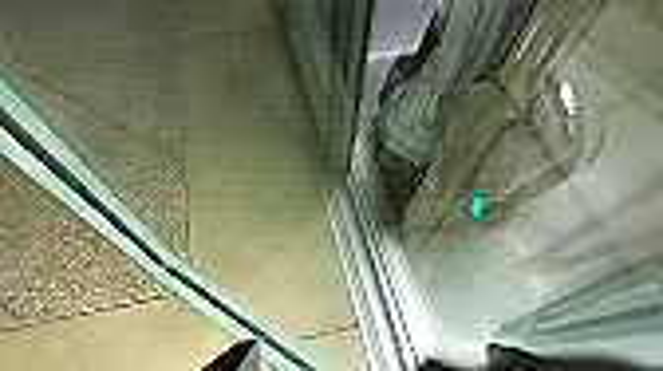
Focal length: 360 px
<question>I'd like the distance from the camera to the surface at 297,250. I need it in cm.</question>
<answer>126.3 cm</answer>
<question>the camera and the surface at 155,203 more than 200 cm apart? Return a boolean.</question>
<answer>false</answer>
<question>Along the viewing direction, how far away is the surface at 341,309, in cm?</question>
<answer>118.3 cm</answer>
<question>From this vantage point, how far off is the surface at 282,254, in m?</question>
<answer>1.256 m</answer>
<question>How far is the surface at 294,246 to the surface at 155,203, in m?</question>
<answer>0.544 m</answer>
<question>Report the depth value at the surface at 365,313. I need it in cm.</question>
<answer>117.1 cm</answer>
